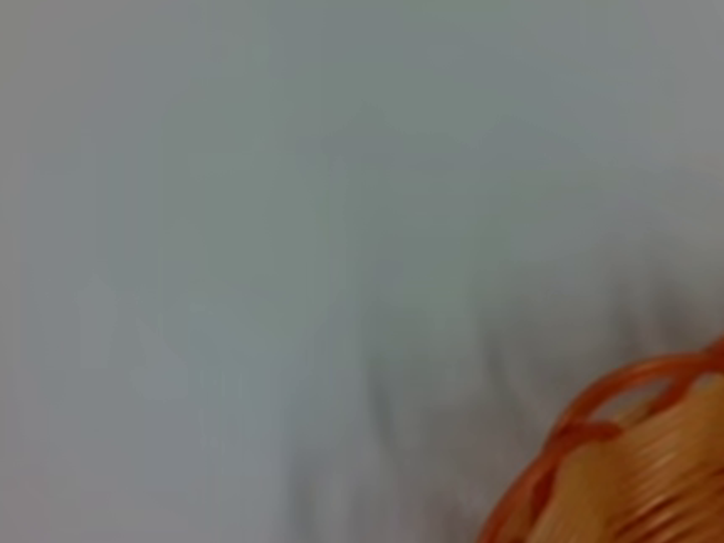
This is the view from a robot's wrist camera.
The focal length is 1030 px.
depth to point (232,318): 21.9 cm
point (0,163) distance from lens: 22.2 cm
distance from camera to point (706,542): 20.4 cm
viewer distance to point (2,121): 22.2 cm
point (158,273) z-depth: 22.0 cm
